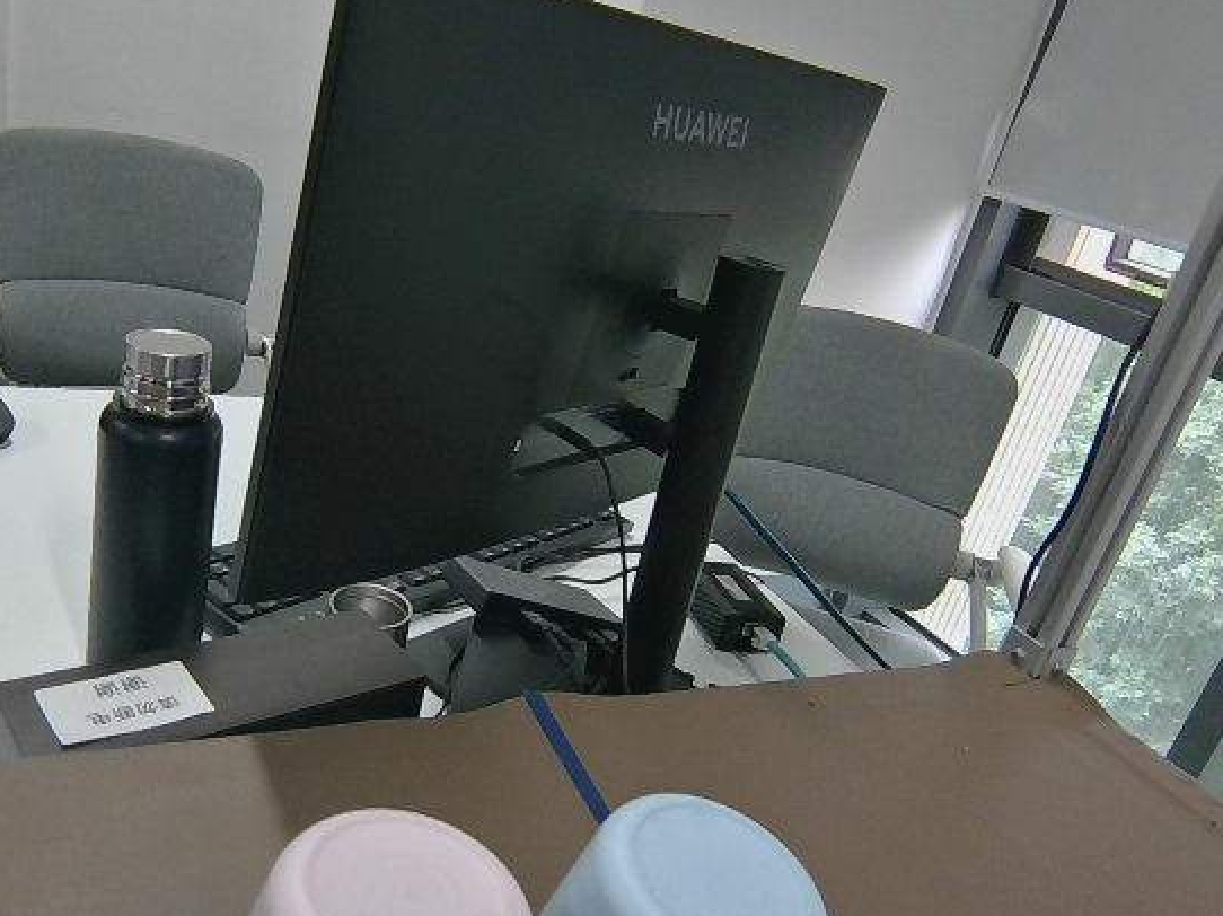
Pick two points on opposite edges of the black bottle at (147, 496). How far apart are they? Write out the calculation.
Real size ~ 6.7 cm
Opposite edges: (95, 494), (212, 500)
Size in pixels = sqrt((212 - 95)**2 + (500 - 494)**2) = 117 px
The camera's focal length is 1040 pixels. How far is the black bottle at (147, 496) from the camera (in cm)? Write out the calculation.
Distance = focal length * real size / size in pixels = 1040 * 6.7 / 117 = 59.6 cm
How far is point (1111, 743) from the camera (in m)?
0.649
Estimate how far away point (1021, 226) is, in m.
2.237
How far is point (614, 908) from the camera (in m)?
0.225
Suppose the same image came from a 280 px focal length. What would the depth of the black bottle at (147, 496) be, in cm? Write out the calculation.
Distance = focal length * real size / size in pixels = 280 * 6.7 / 117 = 16.0 cm
